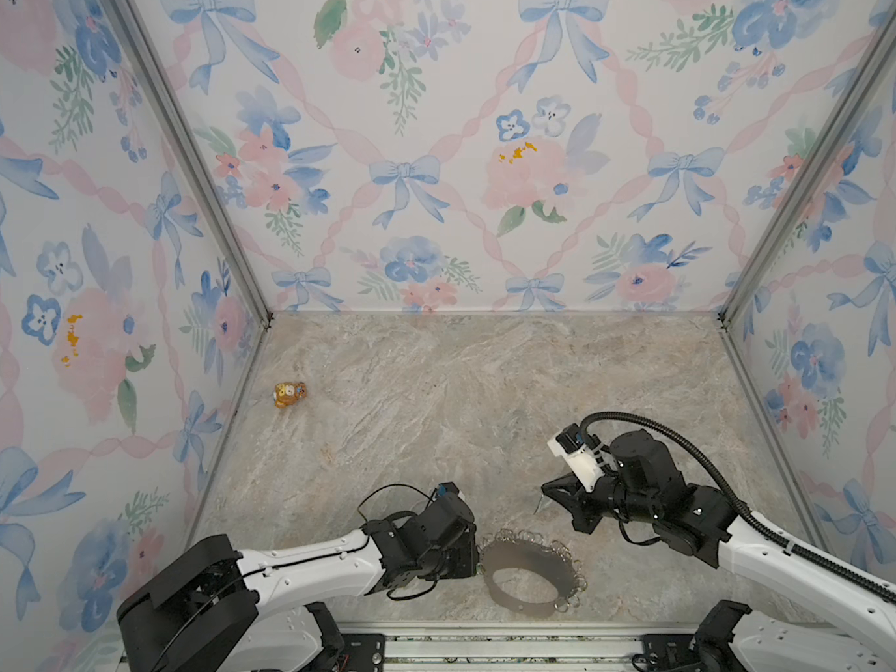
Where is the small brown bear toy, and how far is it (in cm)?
(284, 394), 103.7 cm
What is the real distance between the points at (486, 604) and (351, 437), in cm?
41.9
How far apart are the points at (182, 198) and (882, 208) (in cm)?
125.3
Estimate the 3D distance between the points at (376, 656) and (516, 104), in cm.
96.3
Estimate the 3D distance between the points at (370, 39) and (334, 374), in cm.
65.8
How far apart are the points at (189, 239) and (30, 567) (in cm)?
61.5
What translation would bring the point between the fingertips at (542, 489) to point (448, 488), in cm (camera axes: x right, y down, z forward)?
-15.3, 0.6, 2.7
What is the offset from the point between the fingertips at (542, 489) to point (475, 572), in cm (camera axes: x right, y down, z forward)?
-11.0, 11.7, -4.0
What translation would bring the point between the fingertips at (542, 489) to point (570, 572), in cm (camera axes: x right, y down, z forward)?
5.7, 15.8, 5.6
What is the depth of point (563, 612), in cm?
80.6
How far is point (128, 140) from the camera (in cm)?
78.3
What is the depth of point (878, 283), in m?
0.819
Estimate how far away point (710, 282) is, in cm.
119.7
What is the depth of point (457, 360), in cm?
114.7
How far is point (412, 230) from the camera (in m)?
1.081
